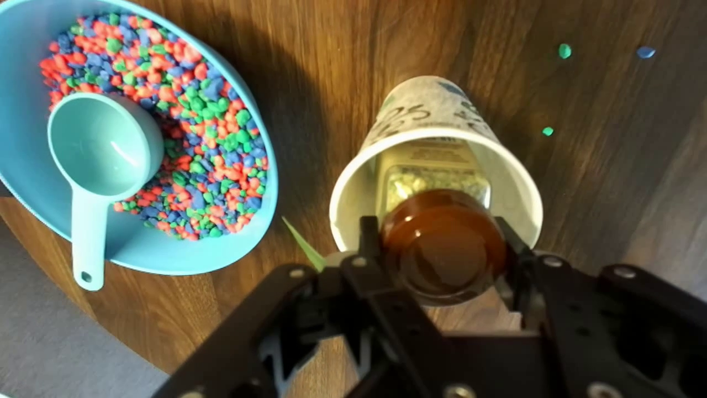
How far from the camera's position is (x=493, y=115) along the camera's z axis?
0.860 feet

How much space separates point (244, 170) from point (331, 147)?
0.221 ft

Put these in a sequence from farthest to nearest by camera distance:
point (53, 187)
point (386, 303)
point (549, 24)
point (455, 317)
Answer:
1. point (455, 317)
2. point (53, 187)
3. point (549, 24)
4. point (386, 303)

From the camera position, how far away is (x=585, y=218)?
0.300 metres

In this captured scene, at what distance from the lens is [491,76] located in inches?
9.78

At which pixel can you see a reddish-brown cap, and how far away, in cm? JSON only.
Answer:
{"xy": [441, 244], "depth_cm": 13.7}

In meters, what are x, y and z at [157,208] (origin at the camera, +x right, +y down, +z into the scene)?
(-0.137, 0.005, 0.280)

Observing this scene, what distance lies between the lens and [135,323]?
16.80 inches

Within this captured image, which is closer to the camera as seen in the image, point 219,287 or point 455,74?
point 455,74

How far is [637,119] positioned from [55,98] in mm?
365

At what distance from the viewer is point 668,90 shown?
24.4 cm

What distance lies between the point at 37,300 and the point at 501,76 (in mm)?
1415

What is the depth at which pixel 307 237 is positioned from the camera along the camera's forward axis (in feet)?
1.102

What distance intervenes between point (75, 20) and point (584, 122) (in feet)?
0.994

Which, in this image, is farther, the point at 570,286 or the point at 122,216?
the point at 122,216

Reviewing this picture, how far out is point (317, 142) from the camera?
28.6 cm

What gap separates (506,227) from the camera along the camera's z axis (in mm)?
151

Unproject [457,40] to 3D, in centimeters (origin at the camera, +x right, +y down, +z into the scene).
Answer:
(5.9, -9.4, 23.9)
